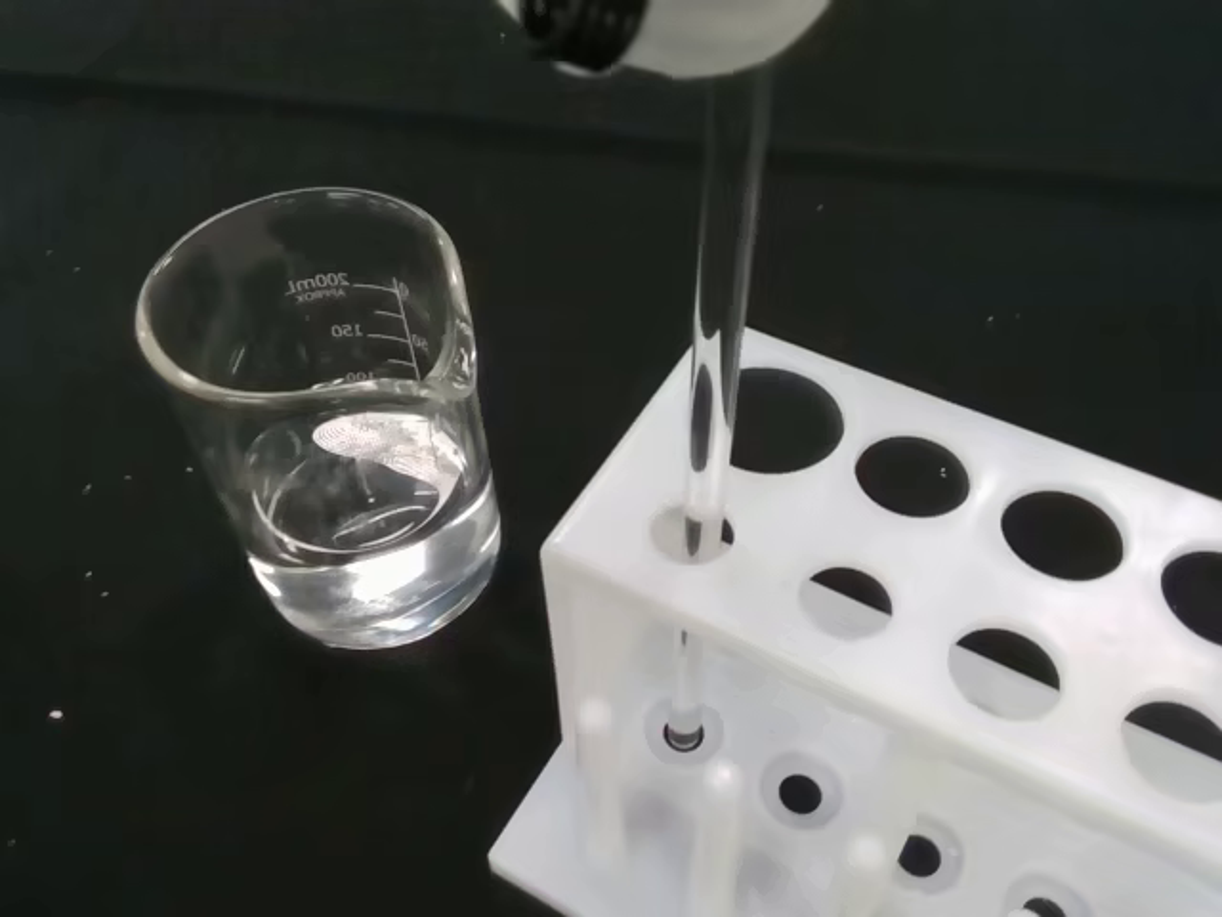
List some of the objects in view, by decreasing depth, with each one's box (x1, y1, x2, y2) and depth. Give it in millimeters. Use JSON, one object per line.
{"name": "glass beaker", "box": [136, 187, 500, 648], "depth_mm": 298}
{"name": "white test tube rack", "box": [491, 332, 1222, 917], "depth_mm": 273}

